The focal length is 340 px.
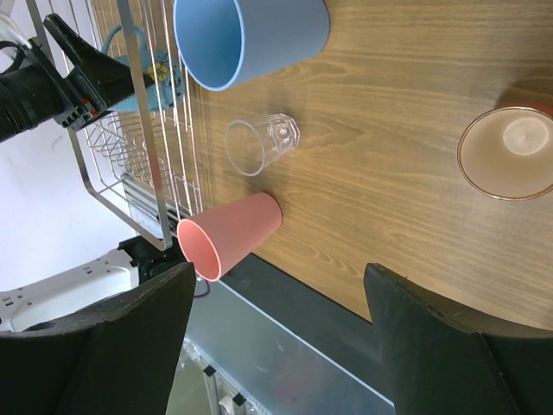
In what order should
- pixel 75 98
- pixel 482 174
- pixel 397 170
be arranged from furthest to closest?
pixel 75 98 → pixel 397 170 → pixel 482 174

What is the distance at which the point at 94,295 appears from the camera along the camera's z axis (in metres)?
0.529

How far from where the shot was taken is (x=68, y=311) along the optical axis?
0.505 metres

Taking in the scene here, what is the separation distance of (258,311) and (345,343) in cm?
19.8

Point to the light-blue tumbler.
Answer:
[259,35]

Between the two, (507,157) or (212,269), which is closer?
(507,157)

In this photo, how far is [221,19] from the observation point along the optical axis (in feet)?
0.993

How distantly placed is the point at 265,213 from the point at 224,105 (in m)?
0.166

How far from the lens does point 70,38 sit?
0.352 metres

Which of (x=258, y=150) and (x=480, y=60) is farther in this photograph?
(x=258, y=150)

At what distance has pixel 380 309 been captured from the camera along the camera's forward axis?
127 mm

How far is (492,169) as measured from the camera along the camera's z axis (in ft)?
0.809

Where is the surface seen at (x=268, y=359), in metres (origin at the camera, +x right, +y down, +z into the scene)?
(-0.025, 0.310, 0.698)

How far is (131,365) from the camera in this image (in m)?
0.083

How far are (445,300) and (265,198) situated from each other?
1.292 ft

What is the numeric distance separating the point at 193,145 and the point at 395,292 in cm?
50.4

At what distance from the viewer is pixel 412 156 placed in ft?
1.058

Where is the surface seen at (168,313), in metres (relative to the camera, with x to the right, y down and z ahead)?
(-0.037, 0.034, 0.111)
